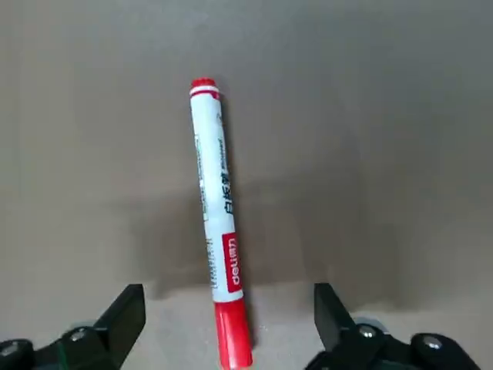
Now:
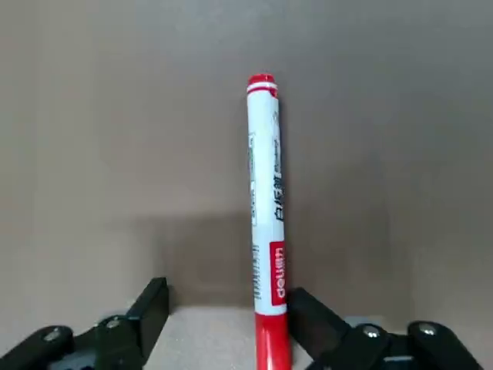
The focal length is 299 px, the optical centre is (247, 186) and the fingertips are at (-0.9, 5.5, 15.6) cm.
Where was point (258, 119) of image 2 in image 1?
[201, 121]
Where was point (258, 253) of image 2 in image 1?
[211, 245]
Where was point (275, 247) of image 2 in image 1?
[227, 238]
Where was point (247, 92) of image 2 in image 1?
[190, 96]
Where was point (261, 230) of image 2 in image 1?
[213, 224]
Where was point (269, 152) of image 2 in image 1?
[215, 151]
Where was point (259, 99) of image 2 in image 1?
[201, 103]
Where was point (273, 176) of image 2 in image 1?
[220, 173]
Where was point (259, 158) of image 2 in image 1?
[205, 157]
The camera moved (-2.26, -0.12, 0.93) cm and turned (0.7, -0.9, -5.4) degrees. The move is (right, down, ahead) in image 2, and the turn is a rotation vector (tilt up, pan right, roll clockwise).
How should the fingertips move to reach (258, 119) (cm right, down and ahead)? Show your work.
In image 1: (201, 121)
Lens distortion: small
Without the rotation = (201, 121) rotated by (-0.7, 0.9, 5.4) degrees = (212, 121)
Shift in x = 212 - 258 = -46 px
Pixels from centre = 212 - 247 = -35 px
Depth = (focal length * move right - pixels from centre * move ahead) / shift = (299 * (-2.26) - (-35) * 0.93) / (-46) = (-675.74 - (-32.55)) / (-46) = -643.19 / (-46) = 14.0 cm
Right of the camera = (x - centre x) * depth / focal length = (258 - 247) * 14.0 / 299 = 0.5 cm
Down from the camera = (y - centre y) * depth / focal length = (119 - 186) * 14.0 / 299 = -3.1 cm
Offset = (right, down, depth) - fingertips = (0.5, -3.1, 14.0) - (-0.9, 5.5, 15.6) = (1.4, -8.6, -1.6) cm
Would the fingertips close on that exact spot? no
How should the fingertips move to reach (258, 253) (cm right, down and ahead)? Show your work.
In image 1: (211, 245)
Lens distortion: small
Without the rotation = (211, 245) rotated by (-0.7, 0.9, 5.4) degrees = (210, 245)
Shift in x = 210 - 258 = -48 px
Pixels from centre = 210 - 247 = -37 px
Depth = (focal length * move right - pixels from centre * move ahead) / shift = (299 * (-2.26) - (-37) * 0.93) / (-48) = (-675.74 - (-34.41)) / (-48) = -641.33 / (-48) = 13.4 cm
Right of the camera = (x - centre x) * depth / focal length = (258 - 247) * 13.4 / 299 = 0.5 cm
Down from the camera = (y - centre y) * depth / focal length = (253 - 186) * 13.4 / 299 = 3.0 cm
Offset = (right, down, depth) - fingertips = (0.5, 3.0, 13.4) - (-0.9, 5.5, 15.6) = (1.4, -2.5, -2.2) cm
Would the fingertips close on that exact spot? no
